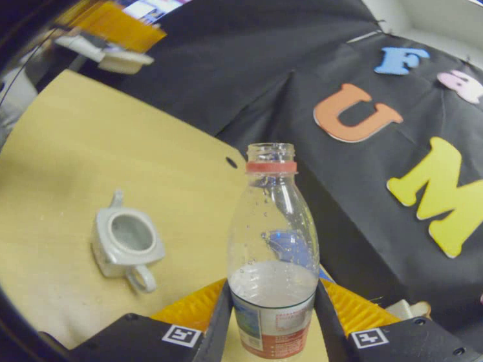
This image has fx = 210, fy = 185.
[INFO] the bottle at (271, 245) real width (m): 0.051
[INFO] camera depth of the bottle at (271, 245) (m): 0.109
